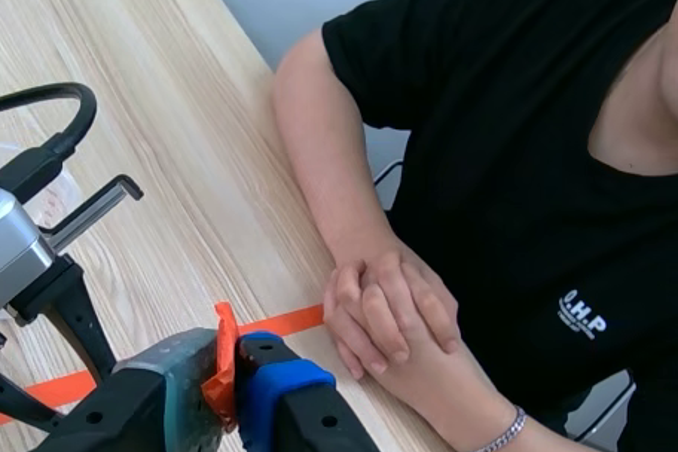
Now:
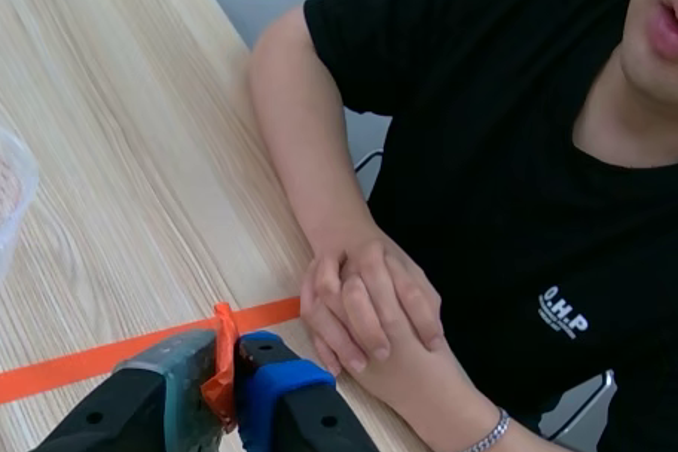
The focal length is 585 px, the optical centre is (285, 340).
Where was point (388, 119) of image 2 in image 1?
[407, 133]
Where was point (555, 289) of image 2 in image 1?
[574, 292]
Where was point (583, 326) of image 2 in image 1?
[602, 327]
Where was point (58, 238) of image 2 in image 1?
[99, 256]
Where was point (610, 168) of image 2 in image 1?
[625, 176]
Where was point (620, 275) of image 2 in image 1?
[633, 276]
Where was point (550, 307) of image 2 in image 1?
[570, 309]
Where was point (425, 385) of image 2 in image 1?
[443, 386]
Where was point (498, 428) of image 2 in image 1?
[515, 426]
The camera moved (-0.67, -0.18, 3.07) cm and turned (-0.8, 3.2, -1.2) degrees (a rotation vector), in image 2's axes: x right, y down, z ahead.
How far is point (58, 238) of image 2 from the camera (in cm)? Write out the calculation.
Same point in image 1: (99, 256)
Lens distortion: small
Corrected for the turn = (99, 256) rotated by (0.8, -3.2, 1.2) degrees = (64, 242)
Shift in x = 64 - 58 = 6 px, too small to triangulate
Estimated depth ≈ 42.1 cm
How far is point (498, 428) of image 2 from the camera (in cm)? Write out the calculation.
Same point in image 1: (515, 426)
Lens distortion: small
Corrected for the turn = (515, 426) rotated by (0.8, -3.2, 1.2) degrees = (476, 420)
Shift in x = 476 - 498 = -22 px
Pixels from centre = 476 - 285 = 191 px
Depth = (focal length * move right - pixels from centre * move ahead) / shift = (585 * (-0.67) - 191 * 3.07) / (-22) = (-391.95 - 586.37) / (-22) = -978.32 / (-22) = 44.5 cm
